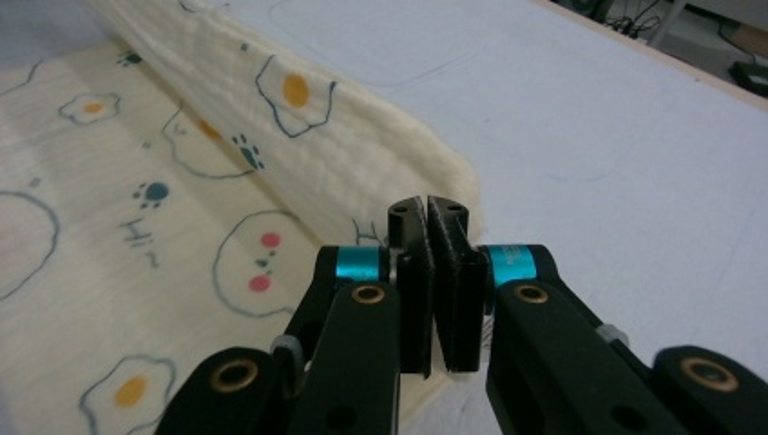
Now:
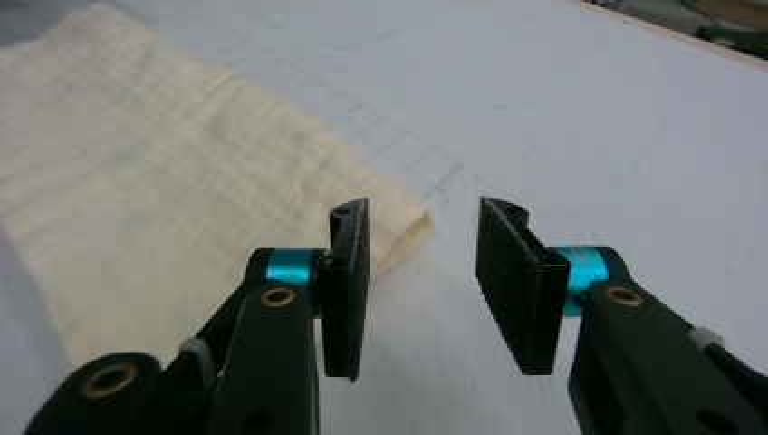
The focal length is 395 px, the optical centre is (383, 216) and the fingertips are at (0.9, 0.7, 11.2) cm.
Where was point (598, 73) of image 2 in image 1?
[670, 143]
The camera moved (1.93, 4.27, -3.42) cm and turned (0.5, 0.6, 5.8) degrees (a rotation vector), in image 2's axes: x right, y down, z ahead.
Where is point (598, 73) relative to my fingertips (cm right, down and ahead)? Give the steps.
Match in image 1: (670, 143)
Lens distortion: small
Without the rotation = (670, 143) rotated by (-0.5, -0.6, -5.8) degrees = (655, 119)
Disparity in x = 655 - 598 = 57 px
Pixels from centre = 655 - 383 = 272 px
Depth = (focal length × move right - pixels from centre × move ahead) / disparity = (395 × 1.93 - 272 × (-3.42)) / 57 = (762.35 - (-930.24)) / 57 = 1692.59 / 57 = 29.7 cm
Right of the camera ≈ 16.4 cm
Down from the camera ≈ -10.9 cm
From the fingertips = (right, down, depth) - fingertips = (16.4, -10.9, 29.7) - (0.9, 0.7, 11.2) = (15.5, -11.6, 18.5) cm
Would the fingertips close on that exact spot? no
